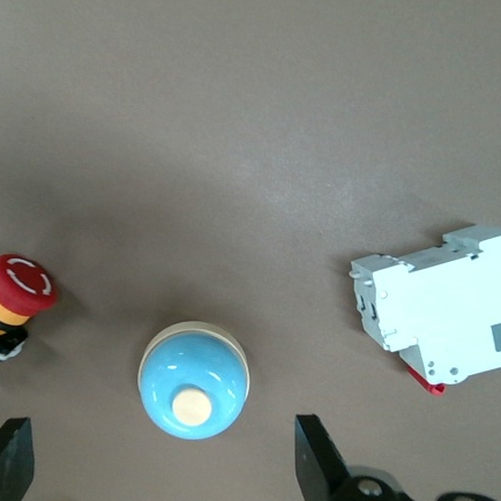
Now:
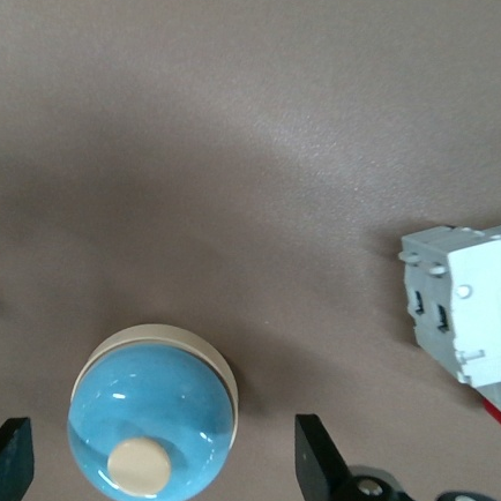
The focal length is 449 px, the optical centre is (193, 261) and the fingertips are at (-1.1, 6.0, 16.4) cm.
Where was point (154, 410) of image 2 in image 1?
[198, 373]
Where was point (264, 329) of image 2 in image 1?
[265, 322]
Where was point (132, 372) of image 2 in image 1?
[180, 351]
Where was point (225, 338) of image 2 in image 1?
[239, 329]
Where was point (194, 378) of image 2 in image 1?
[221, 353]
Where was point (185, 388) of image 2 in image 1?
[216, 360]
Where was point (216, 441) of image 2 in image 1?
[237, 391]
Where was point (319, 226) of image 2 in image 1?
[298, 255]
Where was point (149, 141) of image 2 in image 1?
[189, 202]
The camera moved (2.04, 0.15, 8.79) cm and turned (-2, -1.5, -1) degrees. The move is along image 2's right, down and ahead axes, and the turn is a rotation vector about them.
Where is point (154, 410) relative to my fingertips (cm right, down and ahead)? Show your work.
In image 1: (198, 373)
Lens distortion: small
With the camera's turn undone = (198, 373) rotated by (2, 1.5, 1) degrees = (208, 357)
Parallax in x = 208 - 154 = 54 px
Pixels from centre = 208 - 193 = 15 px
Depth = (focal length × move right - pixels from centre × move ahead) / parallax = (449 × 2.04 - 15 × 8.79) / 54 = (915.96 - 131.85) / 54 = 784.11 / 54 = 14.5 cm
Right of the camera = (x - centre x) × depth / focal length = (154 - 193) × 14.5 / 449 = -1.3 cm
Down from the camera = (y - centre y) × depth / focal length = (410 - 261) × 14.5 / 449 = 4.8 cm
From the fingertips = (right, down, depth) - fingertips = (-1.3, 4.8, 14.5) - (-1.1, 6.0, 16.4) = (-0.2, -1.2, -1.9) cm
If I closed now, would that point be between the fingertips? maybe
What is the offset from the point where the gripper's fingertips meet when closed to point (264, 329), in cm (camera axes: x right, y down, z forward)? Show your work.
In image 1: (265, 322)
Lens distortion: small
With the camera's turn undone = (265, 322) rotated by (2, 1.5, 1) degrees = (276, 308)
Parallax in y = 308 - 329 = -21 px
Pixels from centre = 308 - 261 = 47 px
Depth = (focal length × move down - pixels from centre × move ahead) / parallax = (449 × 0.15 - 47 × 8.79) / (-21) = (67.35 - 413.13) / (-21) = -345.78 / (-21) = 16.5 cm
Right of the camera = (x - centre x) × depth / focal length = (264 - 193) × 16.5 / 449 = 2.6 cm
Down from the camera = (y - centre y) × depth / focal length = (329 - 261) × 16.5 / 449 = 2.5 cm
From the fingertips = (right, down, depth) - fingertips = (2.6, 2.5, 16.5) - (-1.1, 6.0, 16.4) = (3.7, -3.5, 0.1) cm
If I closed now, would that point be between the fingertips? no
